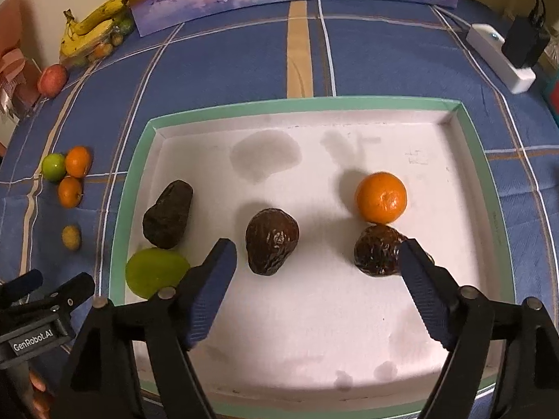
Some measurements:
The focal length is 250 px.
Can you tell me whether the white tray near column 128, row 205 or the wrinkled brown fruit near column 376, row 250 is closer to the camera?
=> I'd say the wrinkled brown fruit.
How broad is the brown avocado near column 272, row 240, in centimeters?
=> Best guess: 3.2 cm.
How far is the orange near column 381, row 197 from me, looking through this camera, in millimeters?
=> 155 mm.
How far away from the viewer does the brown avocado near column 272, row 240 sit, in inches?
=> Roughly 5.7 in.
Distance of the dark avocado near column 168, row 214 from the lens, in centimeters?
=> The depth is 15.4 cm.
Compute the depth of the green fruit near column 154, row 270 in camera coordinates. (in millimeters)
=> About 132 mm.
